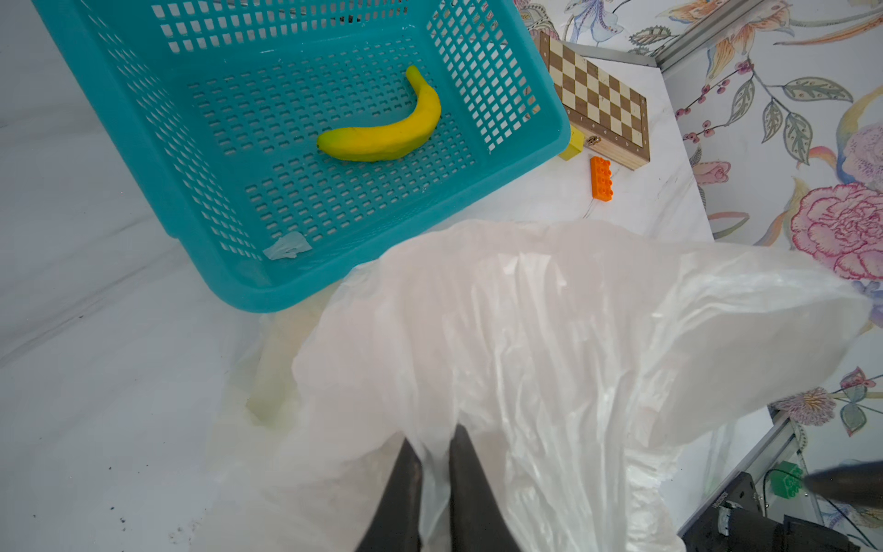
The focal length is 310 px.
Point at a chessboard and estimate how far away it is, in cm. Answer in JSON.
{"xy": [605, 108], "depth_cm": 49.2}
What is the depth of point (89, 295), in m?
0.229
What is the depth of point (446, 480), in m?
0.087
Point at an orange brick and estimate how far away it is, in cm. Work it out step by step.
Position in the image: (599, 165)
Endpoints: (599, 157), (603, 200)
Apparent size = sqrt((603 - 599)**2 + (200 - 157)**2) = 43 px
Physical size ~ 6.6 cm
Distance from the camera = focal length * physical size / apparent size = 310 * 6.6 / 43 = 47.6 cm
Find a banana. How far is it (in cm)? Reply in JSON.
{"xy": [387, 142], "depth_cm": 31.5}
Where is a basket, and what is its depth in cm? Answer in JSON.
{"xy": [216, 85], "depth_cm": 28.6}
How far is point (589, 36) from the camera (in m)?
0.579
